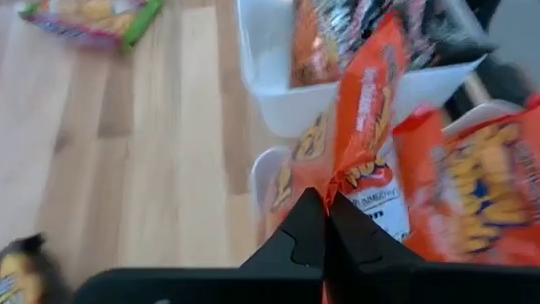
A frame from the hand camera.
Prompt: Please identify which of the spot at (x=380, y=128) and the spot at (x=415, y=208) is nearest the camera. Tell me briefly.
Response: The nearer one is the spot at (x=380, y=128).

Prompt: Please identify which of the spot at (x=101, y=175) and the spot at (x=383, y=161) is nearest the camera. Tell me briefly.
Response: The nearer one is the spot at (x=383, y=161).

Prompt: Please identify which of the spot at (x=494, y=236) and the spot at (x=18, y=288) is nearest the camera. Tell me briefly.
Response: The nearer one is the spot at (x=494, y=236).

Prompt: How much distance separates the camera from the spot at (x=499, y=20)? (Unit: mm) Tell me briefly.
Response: The depth is 1500 mm.

